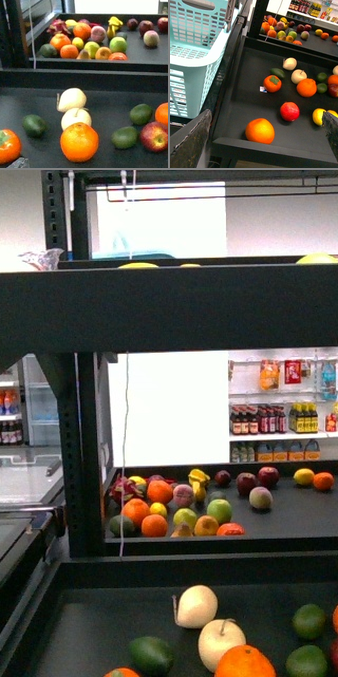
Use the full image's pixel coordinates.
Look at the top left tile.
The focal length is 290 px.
Prompt: need width of the dark avocado at column 34, row 124
Response: 3.0 in.

Prompt: Is the persimmon at column 1, row 146 nearer the camera than the dark avocado at column 34, row 124, or is it the reverse?
Response: The persimmon.

